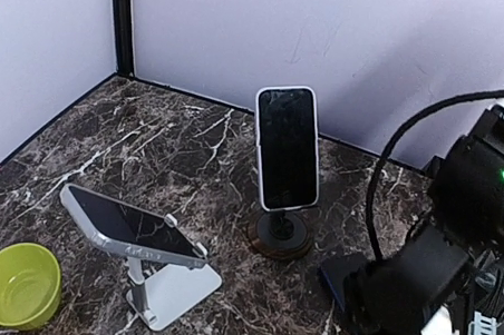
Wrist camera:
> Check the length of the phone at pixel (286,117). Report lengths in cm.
15.0 centimeters
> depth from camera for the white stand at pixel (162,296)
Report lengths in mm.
442 millimeters
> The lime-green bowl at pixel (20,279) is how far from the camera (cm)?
41.5 centimeters
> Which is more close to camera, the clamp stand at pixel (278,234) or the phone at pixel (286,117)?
the phone
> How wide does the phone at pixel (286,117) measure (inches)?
2.9 inches
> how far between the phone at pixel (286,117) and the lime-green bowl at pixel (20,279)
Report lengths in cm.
39.2 centimeters
